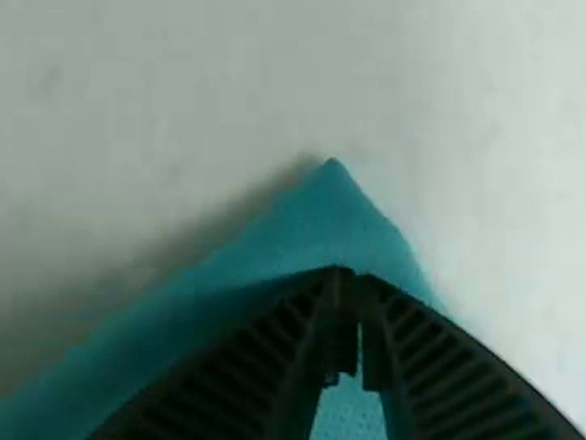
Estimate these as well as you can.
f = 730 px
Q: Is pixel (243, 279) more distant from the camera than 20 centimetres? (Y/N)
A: N
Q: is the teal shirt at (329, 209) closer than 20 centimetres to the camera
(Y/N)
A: Y
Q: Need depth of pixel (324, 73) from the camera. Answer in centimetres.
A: 13.0 centimetres
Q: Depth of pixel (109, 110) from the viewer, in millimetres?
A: 131 millimetres
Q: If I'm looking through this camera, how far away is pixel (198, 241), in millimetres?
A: 135 millimetres
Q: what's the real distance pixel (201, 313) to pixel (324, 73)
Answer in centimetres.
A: 4.8 centimetres
